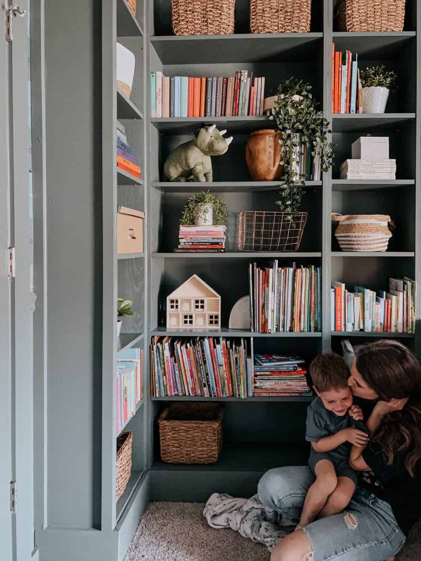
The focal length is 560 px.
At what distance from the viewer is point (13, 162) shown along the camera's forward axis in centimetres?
153

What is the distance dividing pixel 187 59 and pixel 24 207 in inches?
61.5

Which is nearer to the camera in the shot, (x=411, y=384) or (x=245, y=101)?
(x=411, y=384)

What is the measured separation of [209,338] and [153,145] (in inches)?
37.5

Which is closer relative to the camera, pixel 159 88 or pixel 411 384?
pixel 411 384

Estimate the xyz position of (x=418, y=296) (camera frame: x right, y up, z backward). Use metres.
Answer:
(0.94, -0.07, -2.54)

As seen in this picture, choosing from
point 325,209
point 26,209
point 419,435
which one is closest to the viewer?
point 26,209

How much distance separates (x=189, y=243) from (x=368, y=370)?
40.6 inches

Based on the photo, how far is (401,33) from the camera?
250 centimetres

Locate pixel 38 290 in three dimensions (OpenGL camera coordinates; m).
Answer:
(-0.61, -0.04, -1.99)

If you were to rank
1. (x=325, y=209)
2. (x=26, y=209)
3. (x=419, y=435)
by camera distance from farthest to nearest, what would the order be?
(x=325, y=209), (x=419, y=435), (x=26, y=209)

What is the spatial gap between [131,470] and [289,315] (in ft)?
3.30

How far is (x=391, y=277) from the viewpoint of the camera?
9.37 feet

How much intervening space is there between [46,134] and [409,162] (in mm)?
1621

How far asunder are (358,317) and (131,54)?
4.99 ft

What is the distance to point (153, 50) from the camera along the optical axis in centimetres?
265

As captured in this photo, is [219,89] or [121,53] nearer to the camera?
[121,53]

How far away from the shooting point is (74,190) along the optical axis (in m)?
2.02

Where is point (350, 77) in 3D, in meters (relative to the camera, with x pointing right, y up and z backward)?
(0.64, 0.93, -2.57)

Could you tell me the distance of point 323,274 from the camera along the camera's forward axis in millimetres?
2561

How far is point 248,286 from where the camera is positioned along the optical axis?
2918mm

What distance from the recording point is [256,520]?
7.53ft

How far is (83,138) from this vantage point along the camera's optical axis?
200 centimetres
